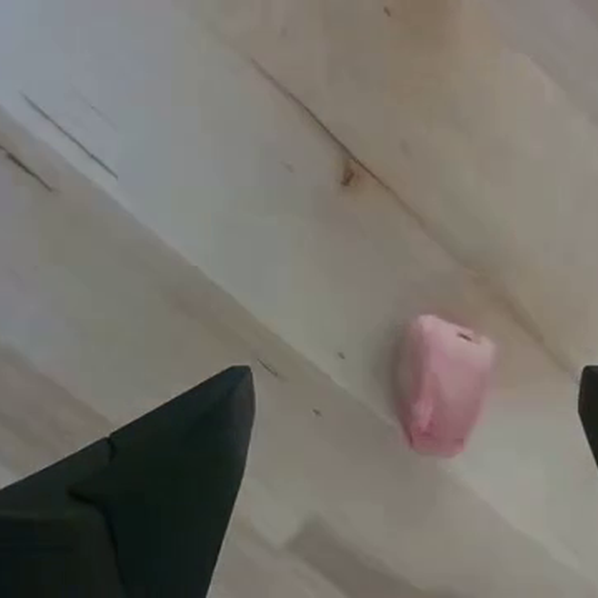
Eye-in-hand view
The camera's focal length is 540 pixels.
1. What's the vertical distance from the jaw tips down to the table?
2.7 cm
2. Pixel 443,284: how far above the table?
0.0 cm
